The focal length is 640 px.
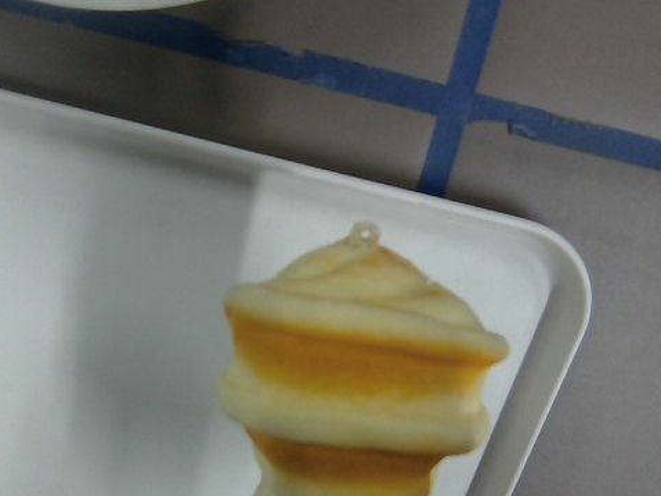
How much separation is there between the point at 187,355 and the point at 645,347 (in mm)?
170

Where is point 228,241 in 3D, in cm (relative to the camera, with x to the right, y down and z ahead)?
(-3.5, -0.2, 21.7)

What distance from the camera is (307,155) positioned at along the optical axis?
0.212 m

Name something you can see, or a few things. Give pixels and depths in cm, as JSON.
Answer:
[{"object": "white tray", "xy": [35, 358], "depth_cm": 22.5}, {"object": "bread", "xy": [358, 388], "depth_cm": 12.8}]

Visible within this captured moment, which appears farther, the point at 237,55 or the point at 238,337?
the point at 237,55

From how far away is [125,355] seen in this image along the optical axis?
22.8 cm

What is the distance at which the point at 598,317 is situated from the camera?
0.240 meters

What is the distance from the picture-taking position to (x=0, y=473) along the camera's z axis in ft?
0.784

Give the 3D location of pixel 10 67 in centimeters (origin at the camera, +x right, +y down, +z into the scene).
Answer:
(-9.8, -5.6, 19.5)

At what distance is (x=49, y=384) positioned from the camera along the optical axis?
0.229 m

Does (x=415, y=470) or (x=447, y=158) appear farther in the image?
(x=447, y=158)

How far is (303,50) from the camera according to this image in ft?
0.662

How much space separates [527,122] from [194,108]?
0.353ft

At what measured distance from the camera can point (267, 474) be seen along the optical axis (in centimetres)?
12.9

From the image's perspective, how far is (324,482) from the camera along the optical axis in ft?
0.405

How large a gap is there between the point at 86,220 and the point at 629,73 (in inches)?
7.19

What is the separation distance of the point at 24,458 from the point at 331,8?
197 mm

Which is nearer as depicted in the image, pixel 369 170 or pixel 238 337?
pixel 238 337
